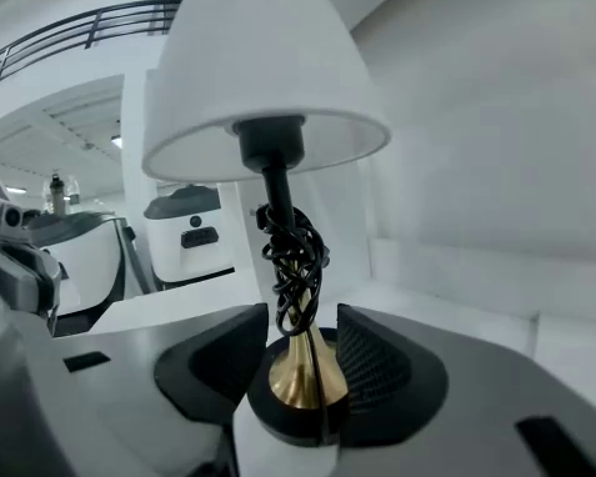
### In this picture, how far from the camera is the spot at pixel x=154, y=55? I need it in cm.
98.5 cm

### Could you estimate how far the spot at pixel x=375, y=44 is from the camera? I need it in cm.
21.6 cm

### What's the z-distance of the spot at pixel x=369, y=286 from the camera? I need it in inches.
13.3 in

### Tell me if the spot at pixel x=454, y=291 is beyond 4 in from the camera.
yes

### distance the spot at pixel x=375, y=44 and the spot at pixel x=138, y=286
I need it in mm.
1410 mm

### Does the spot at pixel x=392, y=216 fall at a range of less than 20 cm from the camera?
no

